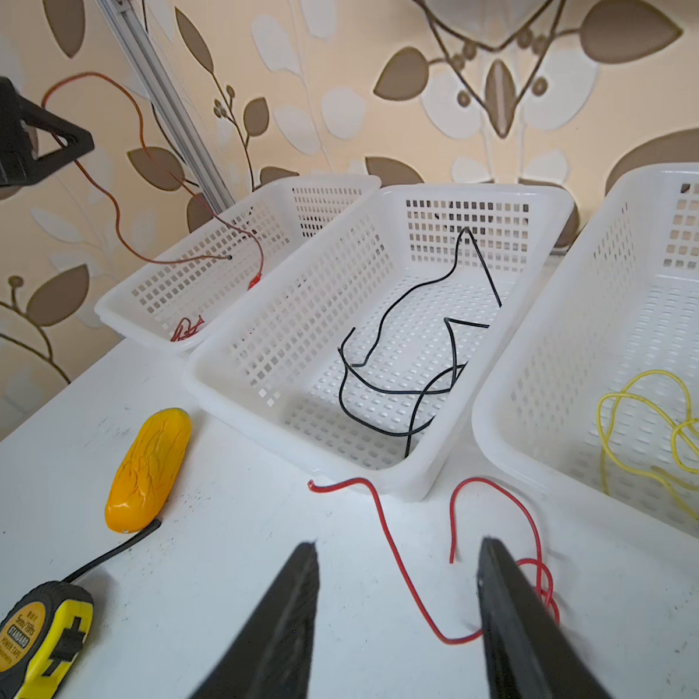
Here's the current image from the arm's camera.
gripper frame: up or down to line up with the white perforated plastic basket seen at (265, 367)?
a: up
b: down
b
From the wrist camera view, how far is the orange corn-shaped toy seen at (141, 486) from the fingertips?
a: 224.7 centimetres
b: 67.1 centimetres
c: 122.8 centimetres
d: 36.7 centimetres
d
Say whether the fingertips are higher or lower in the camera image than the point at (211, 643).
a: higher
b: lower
a
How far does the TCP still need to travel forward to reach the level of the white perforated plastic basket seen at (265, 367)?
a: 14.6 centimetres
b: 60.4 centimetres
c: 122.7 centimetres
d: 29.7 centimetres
d
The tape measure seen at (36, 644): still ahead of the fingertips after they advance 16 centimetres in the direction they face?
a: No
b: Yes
a
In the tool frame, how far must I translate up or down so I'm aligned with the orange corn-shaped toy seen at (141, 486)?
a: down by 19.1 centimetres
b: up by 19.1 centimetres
a
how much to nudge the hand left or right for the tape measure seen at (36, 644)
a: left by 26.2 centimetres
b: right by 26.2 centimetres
a
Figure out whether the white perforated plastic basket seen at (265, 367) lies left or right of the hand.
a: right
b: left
b
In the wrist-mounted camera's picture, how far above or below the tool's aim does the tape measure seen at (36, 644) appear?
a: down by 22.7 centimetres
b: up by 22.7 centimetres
a
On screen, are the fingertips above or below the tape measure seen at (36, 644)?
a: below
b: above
b
